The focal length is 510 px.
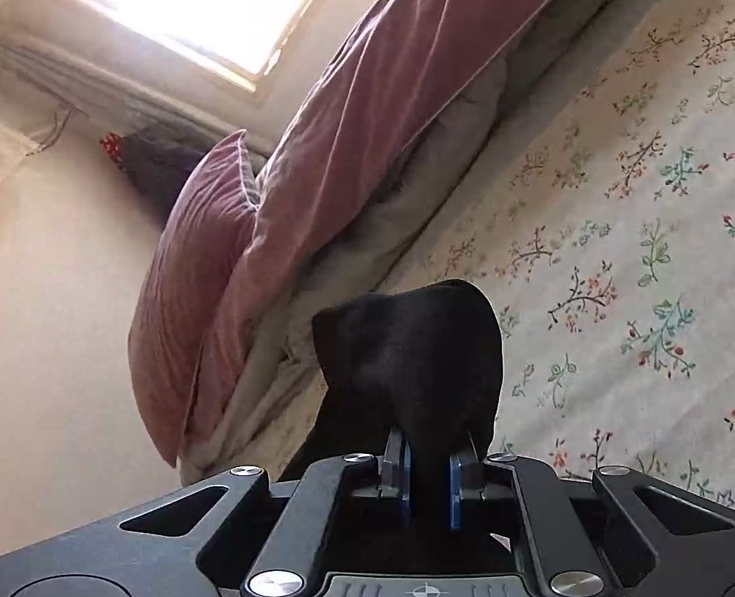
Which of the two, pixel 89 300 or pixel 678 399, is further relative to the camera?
pixel 89 300

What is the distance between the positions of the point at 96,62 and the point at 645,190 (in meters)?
2.817

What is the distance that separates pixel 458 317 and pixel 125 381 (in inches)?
77.98

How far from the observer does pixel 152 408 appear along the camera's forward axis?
3.376ft

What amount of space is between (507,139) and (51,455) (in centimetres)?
171.9

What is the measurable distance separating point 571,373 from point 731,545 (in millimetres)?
227

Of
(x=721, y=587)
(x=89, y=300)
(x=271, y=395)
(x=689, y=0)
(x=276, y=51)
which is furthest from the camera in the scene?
(x=276, y=51)

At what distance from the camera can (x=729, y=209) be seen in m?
0.214

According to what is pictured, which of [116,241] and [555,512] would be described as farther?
[116,241]

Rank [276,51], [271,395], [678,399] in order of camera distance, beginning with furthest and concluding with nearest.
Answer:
1. [276,51]
2. [271,395]
3. [678,399]

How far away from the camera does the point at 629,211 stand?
0.291 metres

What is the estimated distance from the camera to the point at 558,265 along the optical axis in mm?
337

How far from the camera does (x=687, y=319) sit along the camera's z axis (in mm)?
214

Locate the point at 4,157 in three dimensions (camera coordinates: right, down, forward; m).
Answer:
(-1.688, -0.648, 1.858)

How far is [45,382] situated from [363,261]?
1.570 m

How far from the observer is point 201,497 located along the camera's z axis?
8.3cm

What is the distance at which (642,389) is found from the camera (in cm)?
22.1

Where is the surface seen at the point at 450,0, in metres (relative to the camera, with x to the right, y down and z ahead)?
(0.079, -0.321, 0.479)

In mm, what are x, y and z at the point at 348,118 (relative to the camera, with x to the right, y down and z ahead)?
(-27, -216, 592)

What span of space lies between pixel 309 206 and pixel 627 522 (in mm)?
613

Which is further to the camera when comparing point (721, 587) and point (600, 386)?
point (600, 386)

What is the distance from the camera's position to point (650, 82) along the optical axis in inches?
13.01

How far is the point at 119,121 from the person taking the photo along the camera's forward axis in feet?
7.557
